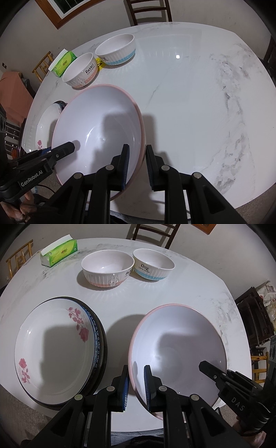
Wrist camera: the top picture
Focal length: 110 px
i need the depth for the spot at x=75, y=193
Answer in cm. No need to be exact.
5 cm.

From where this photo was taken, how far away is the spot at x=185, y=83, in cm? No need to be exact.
19 cm.

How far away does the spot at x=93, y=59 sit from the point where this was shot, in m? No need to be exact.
0.23 m.

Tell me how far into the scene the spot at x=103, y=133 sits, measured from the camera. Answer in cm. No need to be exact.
18 cm.

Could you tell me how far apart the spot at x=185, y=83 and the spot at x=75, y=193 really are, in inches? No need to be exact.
9 in.

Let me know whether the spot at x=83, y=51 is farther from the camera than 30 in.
No.

